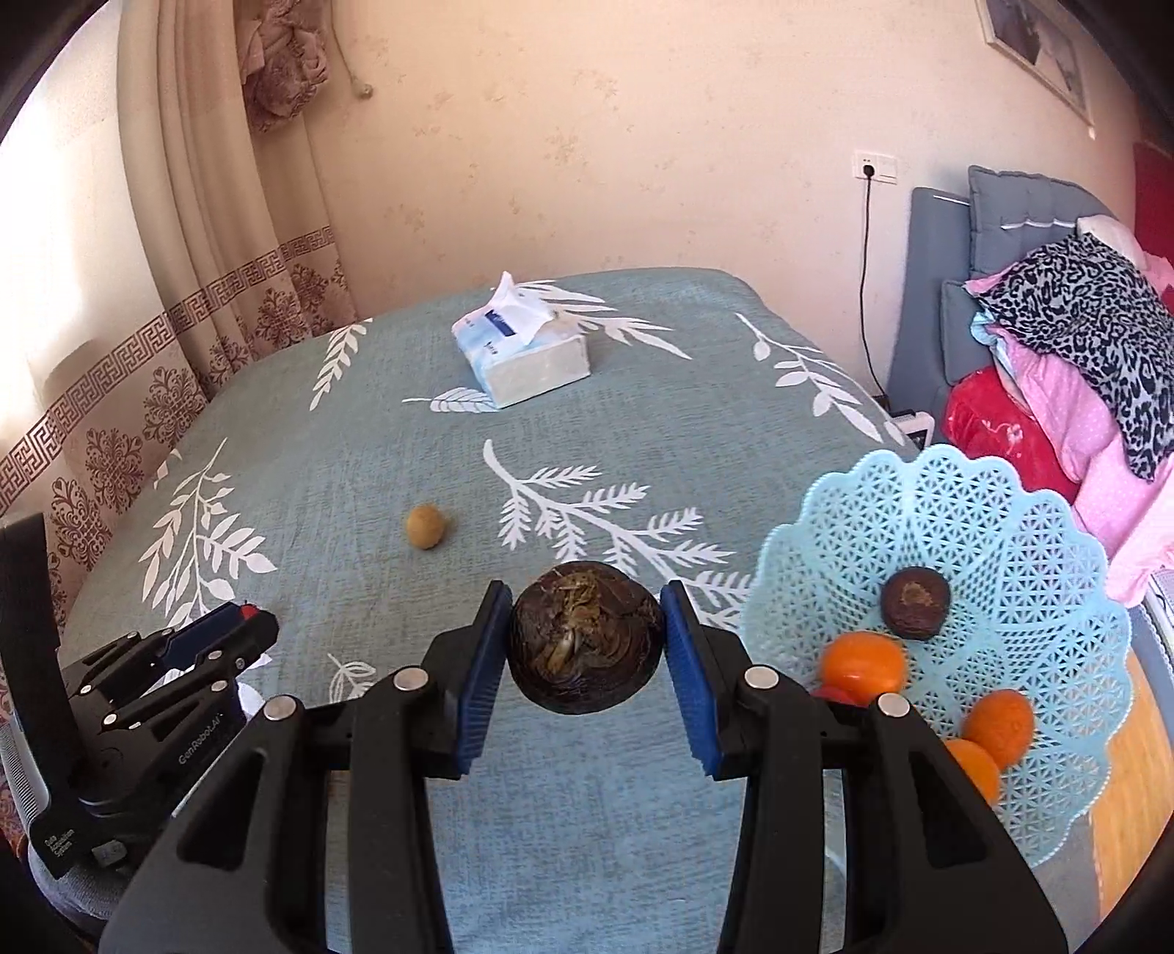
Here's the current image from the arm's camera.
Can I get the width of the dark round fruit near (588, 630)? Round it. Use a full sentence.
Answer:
For the dark round fruit near (588, 630), the width is 4 centimetres.
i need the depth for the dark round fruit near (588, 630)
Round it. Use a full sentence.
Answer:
From where the picture was taken, the dark round fruit near (588, 630) is about 10 centimetres away.
